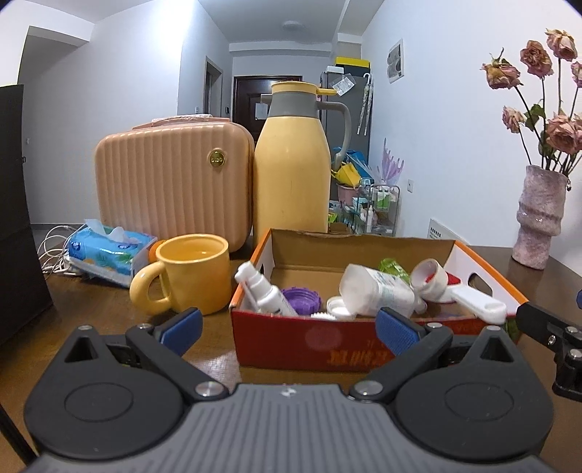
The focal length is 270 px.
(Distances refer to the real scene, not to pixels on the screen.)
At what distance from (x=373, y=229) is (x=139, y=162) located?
190.3 cm

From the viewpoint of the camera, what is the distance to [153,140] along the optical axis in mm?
390

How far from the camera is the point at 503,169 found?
2.610ft

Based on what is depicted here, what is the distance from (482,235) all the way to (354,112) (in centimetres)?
220.8

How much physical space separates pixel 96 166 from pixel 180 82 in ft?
7.907

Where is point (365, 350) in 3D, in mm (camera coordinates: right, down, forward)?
(67, 96, 223)

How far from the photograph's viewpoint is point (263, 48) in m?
3.586

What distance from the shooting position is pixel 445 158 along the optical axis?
49.44 inches

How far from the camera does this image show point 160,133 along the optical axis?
0.387 meters

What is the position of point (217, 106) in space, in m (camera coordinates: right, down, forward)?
(-1.072, -2.015, 3.575)

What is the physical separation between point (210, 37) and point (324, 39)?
5.747 ft

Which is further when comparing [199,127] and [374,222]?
[374,222]

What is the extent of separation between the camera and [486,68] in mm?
295

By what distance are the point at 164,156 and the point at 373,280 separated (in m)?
0.369

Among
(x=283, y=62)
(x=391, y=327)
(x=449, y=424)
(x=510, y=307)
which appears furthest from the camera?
(x=283, y=62)

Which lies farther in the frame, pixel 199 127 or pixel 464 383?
pixel 199 127

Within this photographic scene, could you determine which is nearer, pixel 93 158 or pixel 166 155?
pixel 166 155

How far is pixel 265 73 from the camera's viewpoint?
3.930 metres

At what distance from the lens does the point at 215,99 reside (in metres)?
3.540

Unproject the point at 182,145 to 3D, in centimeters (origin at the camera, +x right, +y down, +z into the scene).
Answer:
(-17.4, -15.7, 39.6)

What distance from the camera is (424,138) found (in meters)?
1.496

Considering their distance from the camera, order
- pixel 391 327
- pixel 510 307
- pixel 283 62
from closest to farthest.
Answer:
pixel 391 327, pixel 510 307, pixel 283 62

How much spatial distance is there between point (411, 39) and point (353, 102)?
1232mm
